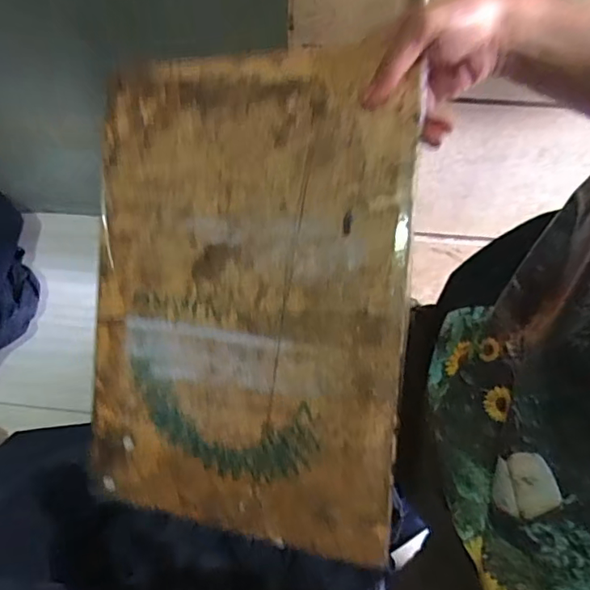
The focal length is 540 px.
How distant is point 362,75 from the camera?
421 millimetres

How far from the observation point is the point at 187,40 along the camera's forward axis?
81.9 centimetres

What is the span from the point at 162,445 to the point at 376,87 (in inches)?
13.78

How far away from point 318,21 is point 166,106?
159mm

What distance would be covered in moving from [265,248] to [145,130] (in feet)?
0.52

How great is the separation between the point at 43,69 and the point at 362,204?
64.0 cm

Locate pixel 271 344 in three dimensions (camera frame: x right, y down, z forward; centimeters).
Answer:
(-2.0, 4.2, 44.5)

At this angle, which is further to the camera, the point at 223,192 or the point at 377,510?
the point at 223,192

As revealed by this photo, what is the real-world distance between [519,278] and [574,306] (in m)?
0.10

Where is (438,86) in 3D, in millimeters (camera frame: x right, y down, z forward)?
(112, -164, 447)

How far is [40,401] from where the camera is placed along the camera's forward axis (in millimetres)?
861

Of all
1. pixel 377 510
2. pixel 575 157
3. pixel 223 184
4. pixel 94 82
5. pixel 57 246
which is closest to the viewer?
pixel 377 510

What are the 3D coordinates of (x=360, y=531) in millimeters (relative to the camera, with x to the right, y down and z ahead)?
(51, 186, 419)

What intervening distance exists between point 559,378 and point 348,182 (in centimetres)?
21.0

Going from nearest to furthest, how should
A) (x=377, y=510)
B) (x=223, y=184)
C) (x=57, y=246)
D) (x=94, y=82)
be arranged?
(x=377, y=510) < (x=223, y=184) < (x=94, y=82) < (x=57, y=246)

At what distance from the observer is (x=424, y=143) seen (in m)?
0.41

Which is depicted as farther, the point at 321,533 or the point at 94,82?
the point at 94,82

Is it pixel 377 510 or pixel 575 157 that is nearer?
pixel 377 510

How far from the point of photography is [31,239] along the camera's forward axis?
39.35 inches

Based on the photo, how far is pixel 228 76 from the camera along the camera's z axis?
1.504 ft

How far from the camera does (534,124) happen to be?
602mm

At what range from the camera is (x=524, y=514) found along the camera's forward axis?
13.28 inches

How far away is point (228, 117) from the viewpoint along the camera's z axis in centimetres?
46.0
